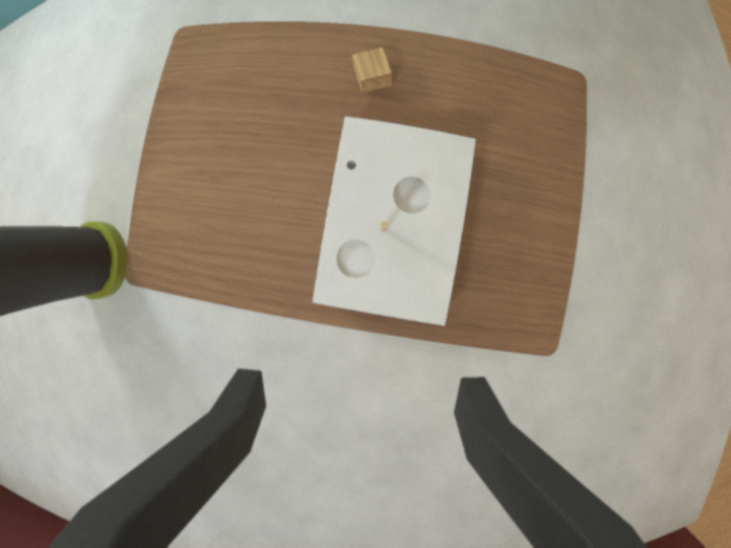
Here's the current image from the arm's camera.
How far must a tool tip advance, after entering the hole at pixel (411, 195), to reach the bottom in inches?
0.4
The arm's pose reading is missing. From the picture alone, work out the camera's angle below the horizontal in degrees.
85
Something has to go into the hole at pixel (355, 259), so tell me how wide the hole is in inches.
1.2
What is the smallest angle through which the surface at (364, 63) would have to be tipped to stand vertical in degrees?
90
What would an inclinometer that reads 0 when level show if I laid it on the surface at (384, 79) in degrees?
89
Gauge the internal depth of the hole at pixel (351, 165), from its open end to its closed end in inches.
0.4
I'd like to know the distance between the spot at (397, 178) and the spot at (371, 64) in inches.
4.6
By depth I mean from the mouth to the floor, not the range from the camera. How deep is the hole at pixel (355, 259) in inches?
0.2
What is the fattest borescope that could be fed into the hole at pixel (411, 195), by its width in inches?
1.2
